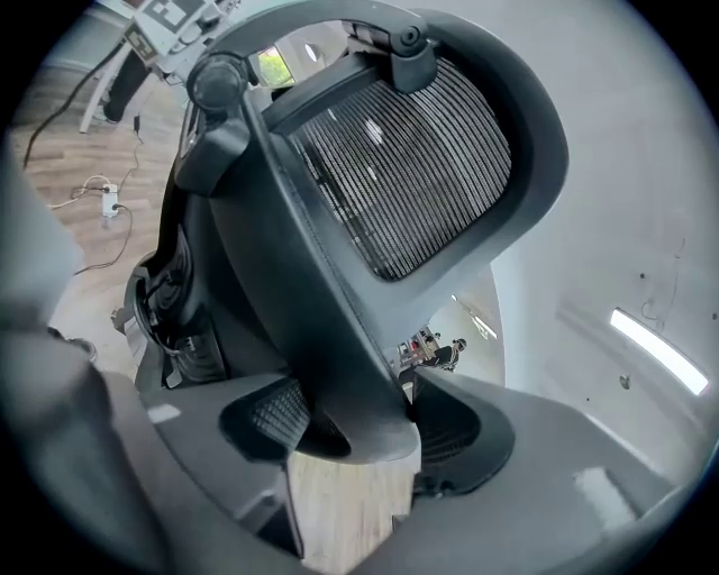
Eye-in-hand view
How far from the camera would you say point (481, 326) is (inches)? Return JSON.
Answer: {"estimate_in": 161.2}
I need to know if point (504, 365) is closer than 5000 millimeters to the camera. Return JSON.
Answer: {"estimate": true}
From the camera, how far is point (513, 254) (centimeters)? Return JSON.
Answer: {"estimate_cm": 166.1}
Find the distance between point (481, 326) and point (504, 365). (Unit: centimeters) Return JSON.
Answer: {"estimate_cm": 197.0}
